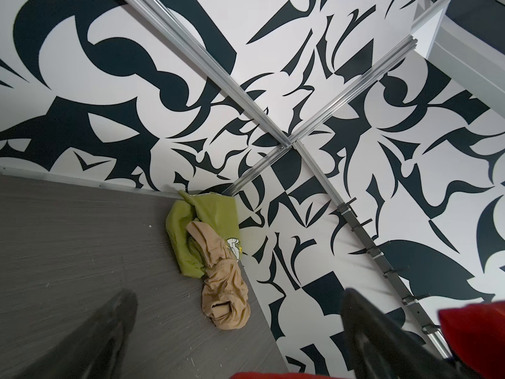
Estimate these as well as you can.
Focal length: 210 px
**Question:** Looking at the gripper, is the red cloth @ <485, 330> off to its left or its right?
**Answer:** Right.

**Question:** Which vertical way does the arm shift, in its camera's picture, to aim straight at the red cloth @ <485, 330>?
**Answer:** Down.

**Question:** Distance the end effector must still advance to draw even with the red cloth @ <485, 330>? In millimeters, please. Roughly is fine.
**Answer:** Approximately 15 mm.

